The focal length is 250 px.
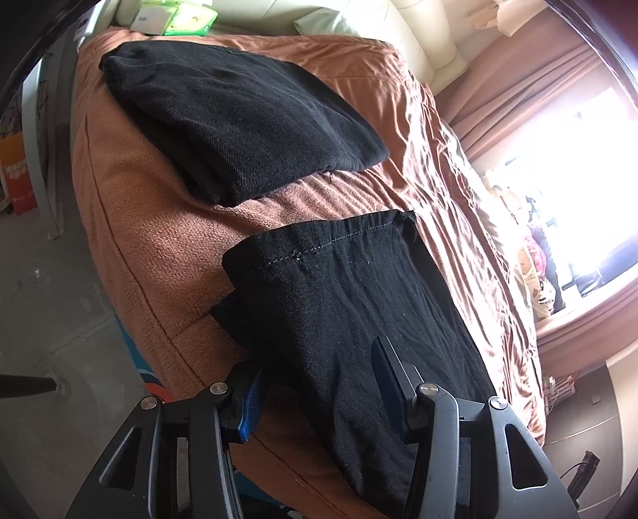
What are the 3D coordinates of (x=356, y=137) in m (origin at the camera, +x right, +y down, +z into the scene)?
(0.043, -0.165, 0.257)

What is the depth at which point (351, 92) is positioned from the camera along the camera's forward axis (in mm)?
377

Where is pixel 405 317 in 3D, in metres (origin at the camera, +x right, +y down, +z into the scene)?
(0.066, 0.030, 0.180)

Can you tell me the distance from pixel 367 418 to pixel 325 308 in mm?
63

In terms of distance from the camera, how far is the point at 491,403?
0.06m

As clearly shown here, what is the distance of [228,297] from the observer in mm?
99

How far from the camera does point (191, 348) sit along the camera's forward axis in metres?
0.10

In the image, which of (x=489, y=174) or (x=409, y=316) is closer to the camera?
(x=409, y=316)

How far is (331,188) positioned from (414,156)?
386mm

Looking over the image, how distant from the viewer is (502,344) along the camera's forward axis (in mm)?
458

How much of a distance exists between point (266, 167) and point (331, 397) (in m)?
0.12

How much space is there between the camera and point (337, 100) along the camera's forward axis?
27.3 centimetres

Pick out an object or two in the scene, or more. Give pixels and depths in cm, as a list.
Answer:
- black pants (351,303): 14.2 cm
- brown blanket (151,239): 9.4 cm

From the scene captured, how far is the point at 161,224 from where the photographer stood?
0.325ft

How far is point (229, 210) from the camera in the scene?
12.2 centimetres

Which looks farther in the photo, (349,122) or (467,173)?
(467,173)

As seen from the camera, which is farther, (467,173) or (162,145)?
(467,173)
